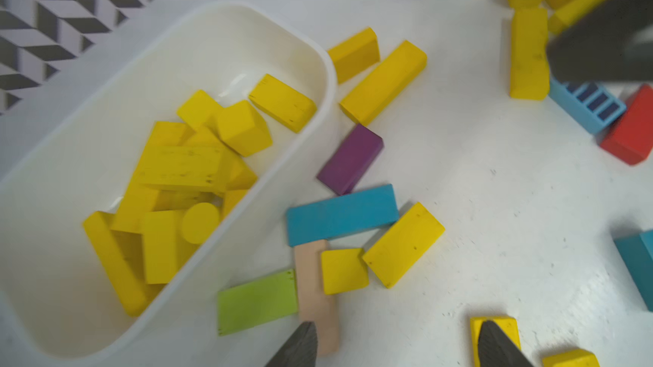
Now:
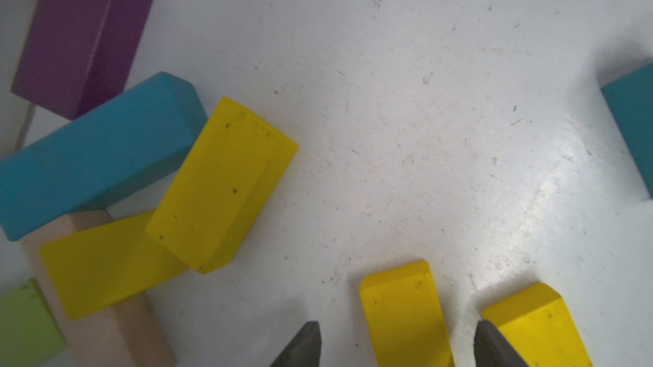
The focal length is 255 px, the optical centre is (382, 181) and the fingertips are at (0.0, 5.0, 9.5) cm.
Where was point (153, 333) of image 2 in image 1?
[339, 320]
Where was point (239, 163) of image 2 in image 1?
[423, 234]
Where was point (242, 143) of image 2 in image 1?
[426, 225]
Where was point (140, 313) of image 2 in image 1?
[336, 305]
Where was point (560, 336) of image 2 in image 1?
out of view
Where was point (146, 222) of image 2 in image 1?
[363, 253]
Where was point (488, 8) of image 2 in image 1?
[551, 187]
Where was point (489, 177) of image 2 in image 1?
[549, 274]
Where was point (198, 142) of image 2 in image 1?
[401, 220]
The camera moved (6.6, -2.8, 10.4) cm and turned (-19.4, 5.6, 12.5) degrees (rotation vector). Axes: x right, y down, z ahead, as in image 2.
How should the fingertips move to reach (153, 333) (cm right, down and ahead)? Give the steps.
Same point in image 1: (339, 320)
Lens distortion: small
With the camera's turn undone = (339, 320) rotated by (19.4, -5.6, -12.5) degrees = (339, 232)
Parallax in x = 339 - 153 = 186 px
Pixels from centre = 339 - 382 = -43 px
Depth = (focal length * move right - pixels from centre * move ahead) / parallax = (255 * 6.6 - (-43) * 10.4) / 186 = (1683 - (-447.2)) / 186 = 2130.2 / 186 = 11.5 cm
Right of the camera: about -10.4 cm
Down from the camera: about 6.4 cm
Offset = (right, down, depth) - fingertips = (-10.4, 6.4, 11.5) - (0.0, 5.0, 9.5) = (-10.4, 1.4, 2.0) cm
Would the fingertips close on that exact spot? no
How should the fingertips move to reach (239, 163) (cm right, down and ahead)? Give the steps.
Same point in image 1: (423, 234)
Lens distortion: small
With the camera's turn undone = (423, 234) rotated by (19.4, -5.6, -12.5) degrees = (398, 140)
Parallax in x = 398 - 239 = 159 px
Pixels from centre = 398 - 382 = 16 px
Depth = (focal length * move right - pixels from centre * move ahead) / parallax = (255 * 6.6 - 16 * 10.4) / 159 = (1683 - 166.4) / 159 = 1516.6 / 159 = 9.5 cm
Right of the camera = (x - centre x) * depth / focal length = (239 - 382) * 9.5 / 255 = -5.3 cm
Down from the camera = (y - centre y) * depth / focal length = (163 - 181) * 9.5 / 255 = -0.7 cm
Offset = (right, down, depth) - fingertips = (-5.3, -0.7, 9.5) - (0.0, 5.0, 9.5) = (-5.3, -5.7, 0.0) cm
Would the fingertips close on that exact spot? no
